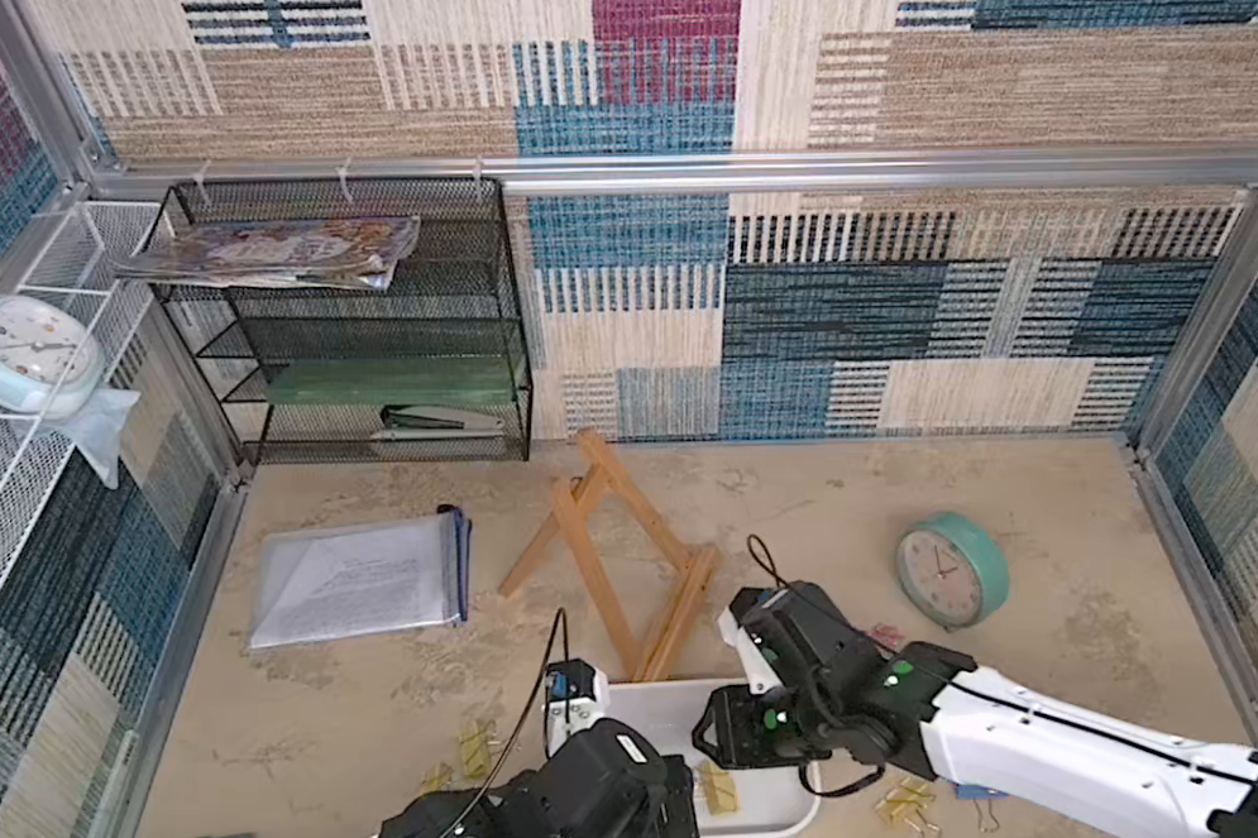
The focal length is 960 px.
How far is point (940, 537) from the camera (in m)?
0.98
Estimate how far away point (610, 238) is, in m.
1.04
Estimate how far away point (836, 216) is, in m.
1.03
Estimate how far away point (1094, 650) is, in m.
1.04
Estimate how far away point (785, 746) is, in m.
0.74
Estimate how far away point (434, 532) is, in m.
1.14
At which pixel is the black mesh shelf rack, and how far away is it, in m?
(301, 372), 1.116 m
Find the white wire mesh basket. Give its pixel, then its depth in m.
(39, 355), 0.768 m
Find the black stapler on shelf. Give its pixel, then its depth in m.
(400, 422), 1.131 m
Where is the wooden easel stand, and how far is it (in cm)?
(570, 498), 87.4 cm
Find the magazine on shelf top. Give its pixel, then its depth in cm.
(347, 252), 88.5 cm
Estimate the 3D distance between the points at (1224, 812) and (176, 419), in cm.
112.0
